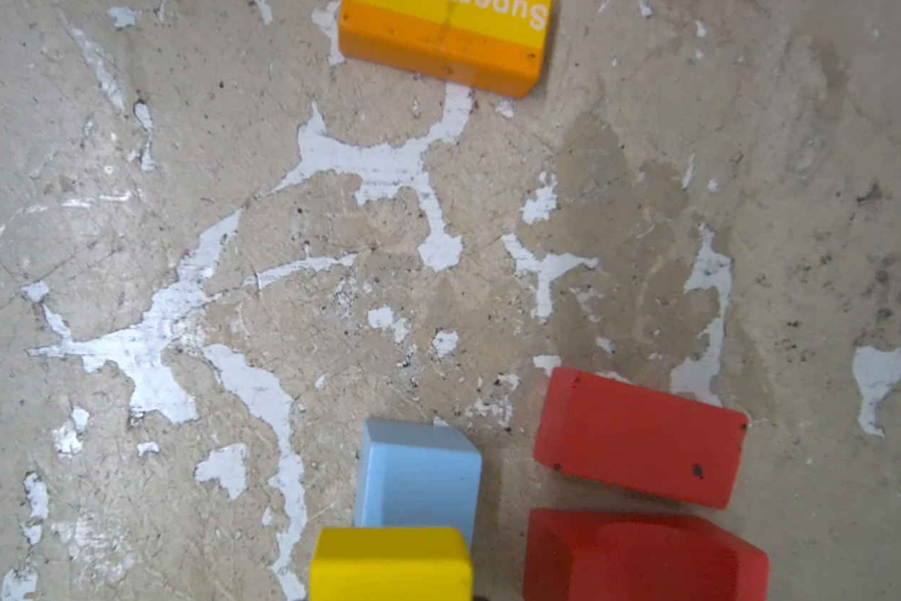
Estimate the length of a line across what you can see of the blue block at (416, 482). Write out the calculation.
Physical size ≈ 3.2 cm
Edge pixels: (359, 475), (479, 490)
Apparent size = √((479 − 359)² + (490 − 475)²) = 121 px
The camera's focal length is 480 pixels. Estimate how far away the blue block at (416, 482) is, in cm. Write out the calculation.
Distance = focal length × physical size ÷ apparent size = 480 × 3.2 ÷ 121 = 12.7 cm
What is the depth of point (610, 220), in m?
0.156
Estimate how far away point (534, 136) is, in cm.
15.2
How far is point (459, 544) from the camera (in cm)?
8.7
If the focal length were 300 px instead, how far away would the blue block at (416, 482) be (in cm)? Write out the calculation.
Distance = focal length × physical size ÷ apparent size = 300 × 3.2 ÷ 121 = 7.9 cm
